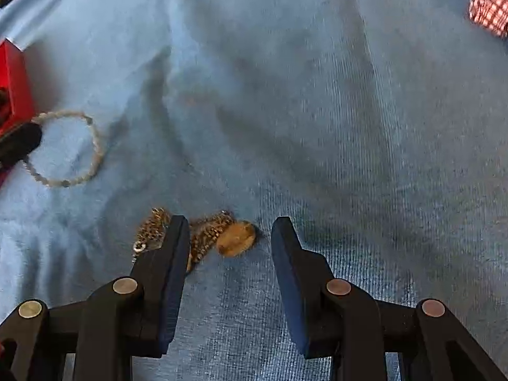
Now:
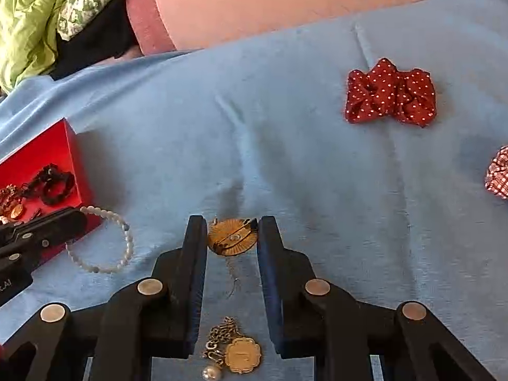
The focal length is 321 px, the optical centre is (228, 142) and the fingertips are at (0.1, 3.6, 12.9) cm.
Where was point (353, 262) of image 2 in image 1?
[308, 119]
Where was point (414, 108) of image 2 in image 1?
out of view
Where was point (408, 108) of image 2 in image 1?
out of view
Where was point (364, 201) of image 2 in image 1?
[315, 47]
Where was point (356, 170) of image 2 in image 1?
[302, 14]
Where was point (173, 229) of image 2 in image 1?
[106, 115]
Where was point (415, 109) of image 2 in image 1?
out of view
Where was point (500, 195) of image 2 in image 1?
[492, 29]
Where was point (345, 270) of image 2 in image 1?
[299, 129]
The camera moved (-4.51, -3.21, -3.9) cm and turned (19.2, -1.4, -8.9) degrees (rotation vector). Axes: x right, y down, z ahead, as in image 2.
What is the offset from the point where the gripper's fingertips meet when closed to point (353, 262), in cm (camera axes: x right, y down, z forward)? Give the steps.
Match in image 1: (308, 119)
Lens distortion: too large to triangulate
Estimated depth ≈ 19.4 cm
Right of the camera ≈ 8.4 cm
Down from the camera ≈ 8.1 cm
Offset = (right, down, depth) − fingertips = (8.4, 8.1, 19.4) − (0.1, 3.6, 12.9) = (8.3, 4.5, 6.5) cm
If I closed now, would that point be between the fingertips? no
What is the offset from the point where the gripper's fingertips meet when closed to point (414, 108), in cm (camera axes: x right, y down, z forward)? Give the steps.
Match in image 1: out of view, so can't triangulate
Estimated depth ≈ 24.3 cm
Right of the camera ≈ 16.2 cm
Down from the camera ≈ -3.0 cm
Offset = (right, down, depth) − fingertips = (16.2, -3.0, 24.3) − (0.1, 3.6, 12.9) = (16.1, -6.6, 11.4) cm
If I closed now, would that point be between the fingertips? no
